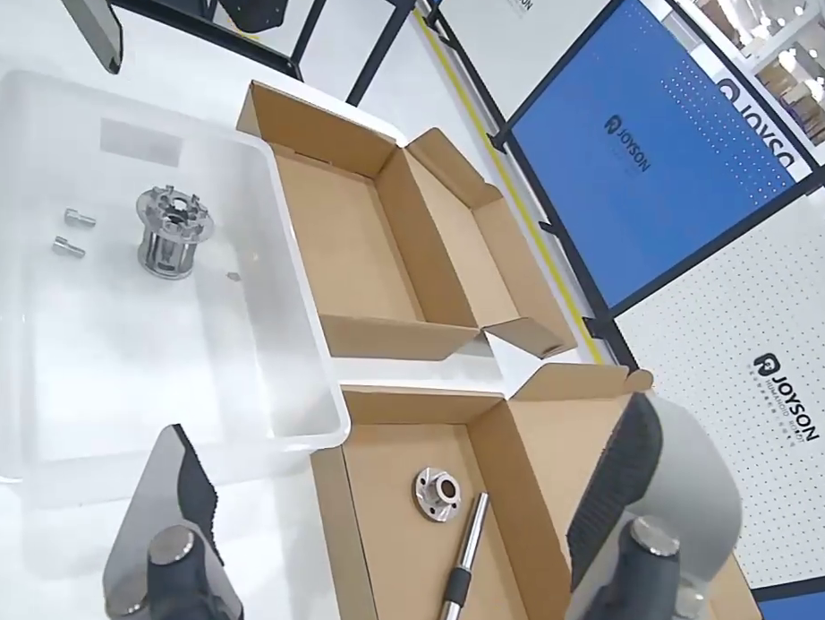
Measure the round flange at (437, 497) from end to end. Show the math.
Physical span ≈ 4.8 cm
Edges: (437, 469), (437, 520)
Span in pixels = 520 − 469 = 51 px
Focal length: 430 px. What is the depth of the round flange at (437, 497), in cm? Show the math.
Depth = focal length × physical span ÷ span in pixels = 430 × 4.8 ÷ 51 = 40.5 cm
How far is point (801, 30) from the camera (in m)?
3.059
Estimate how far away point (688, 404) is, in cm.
196.4
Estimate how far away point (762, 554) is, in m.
1.679
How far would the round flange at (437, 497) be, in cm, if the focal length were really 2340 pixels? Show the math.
Depth = focal length × physical span ÷ span in pixels = 2340 × 4.8 ÷ 51 = 220.2 cm
